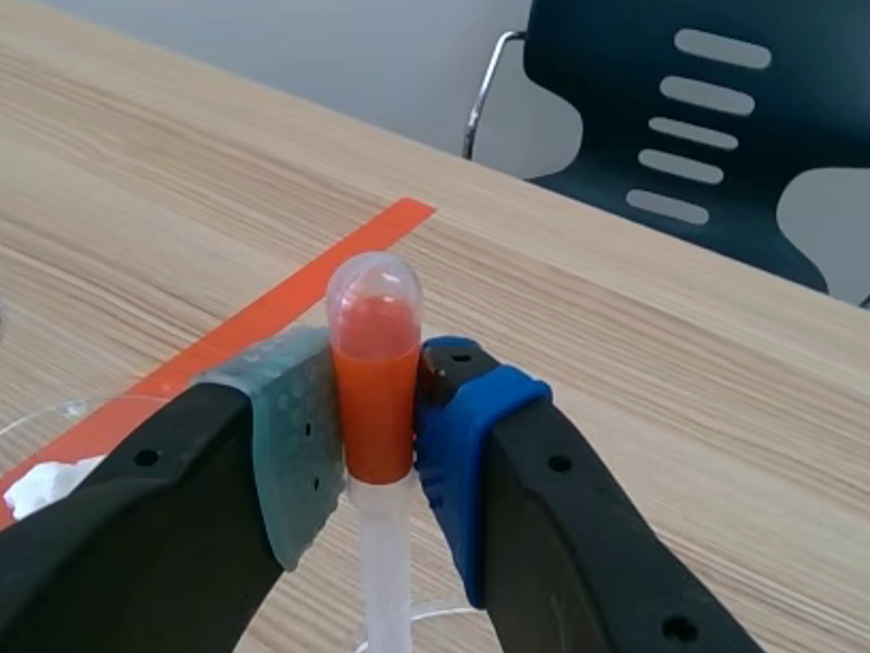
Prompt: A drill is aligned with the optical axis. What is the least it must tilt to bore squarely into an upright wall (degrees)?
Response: About 37 degrees

